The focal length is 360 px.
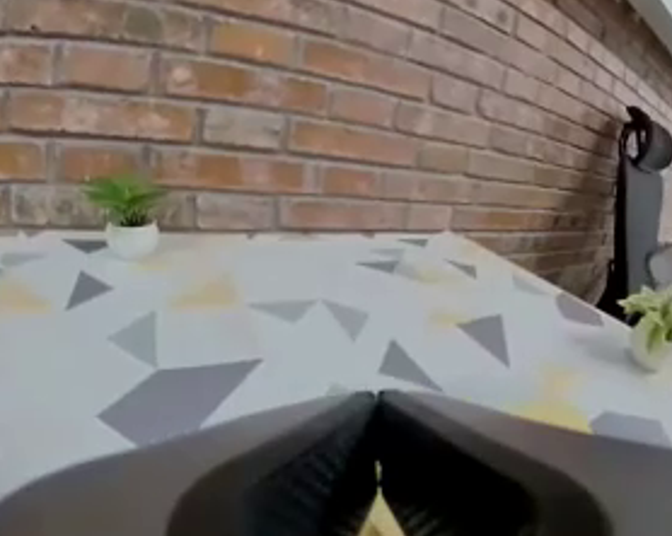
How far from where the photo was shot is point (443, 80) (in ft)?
1.818

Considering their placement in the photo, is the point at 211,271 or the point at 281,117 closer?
the point at 211,271

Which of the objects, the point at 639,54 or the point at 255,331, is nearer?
the point at 255,331

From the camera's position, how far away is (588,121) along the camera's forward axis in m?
0.774

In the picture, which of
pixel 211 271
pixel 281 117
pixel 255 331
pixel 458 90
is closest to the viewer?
pixel 255 331

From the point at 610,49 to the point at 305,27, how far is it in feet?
2.833

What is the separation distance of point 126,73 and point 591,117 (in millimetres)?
1028

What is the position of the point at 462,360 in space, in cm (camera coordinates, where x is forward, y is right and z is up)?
(33.2, 11.9, -9.1)

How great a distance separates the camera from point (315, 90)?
1.568 ft

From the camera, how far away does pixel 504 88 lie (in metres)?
0.614

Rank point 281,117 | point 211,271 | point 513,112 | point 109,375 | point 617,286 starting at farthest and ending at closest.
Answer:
1. point 617,286
2. point 513,112
3. point 281,117
4. point 211,271
5. point 109,375

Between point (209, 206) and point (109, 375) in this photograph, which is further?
point (209, 206)

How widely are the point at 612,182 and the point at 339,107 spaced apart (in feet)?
3.216

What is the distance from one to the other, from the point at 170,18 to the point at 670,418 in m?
0.698

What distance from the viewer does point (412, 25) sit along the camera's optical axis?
48.6 centimetres

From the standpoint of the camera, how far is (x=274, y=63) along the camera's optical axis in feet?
1.438

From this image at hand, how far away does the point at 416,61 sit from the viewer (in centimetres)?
51.8

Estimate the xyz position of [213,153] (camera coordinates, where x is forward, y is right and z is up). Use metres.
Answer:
(0.461, -0.166, 0.151)

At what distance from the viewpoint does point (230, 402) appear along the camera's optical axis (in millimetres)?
250

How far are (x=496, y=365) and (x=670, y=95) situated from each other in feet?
4.831

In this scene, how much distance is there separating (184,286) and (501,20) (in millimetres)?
694

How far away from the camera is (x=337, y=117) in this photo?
509 mm

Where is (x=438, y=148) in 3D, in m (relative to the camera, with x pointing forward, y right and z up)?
(0.610, 0.184, 0.214)
